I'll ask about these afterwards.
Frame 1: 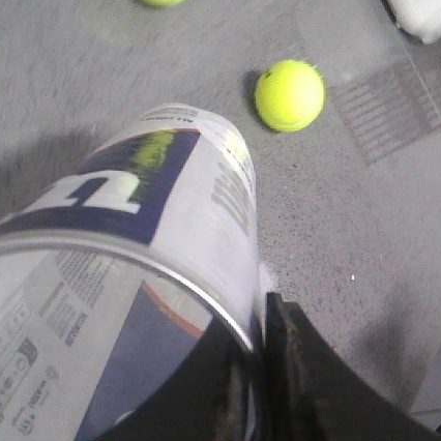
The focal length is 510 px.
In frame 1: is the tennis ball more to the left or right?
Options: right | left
right

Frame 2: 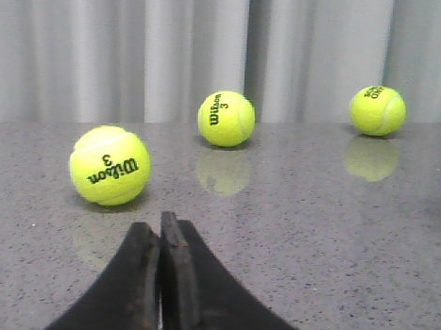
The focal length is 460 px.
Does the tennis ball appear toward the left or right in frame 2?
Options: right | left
left

